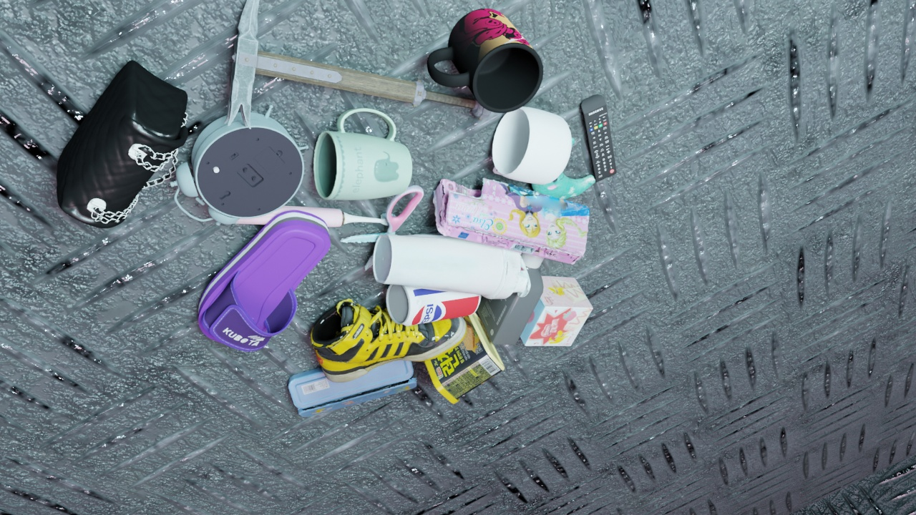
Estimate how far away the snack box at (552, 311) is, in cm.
109.8
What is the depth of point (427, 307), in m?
0.947
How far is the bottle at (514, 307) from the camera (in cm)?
103.3
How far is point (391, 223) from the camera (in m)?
0.912
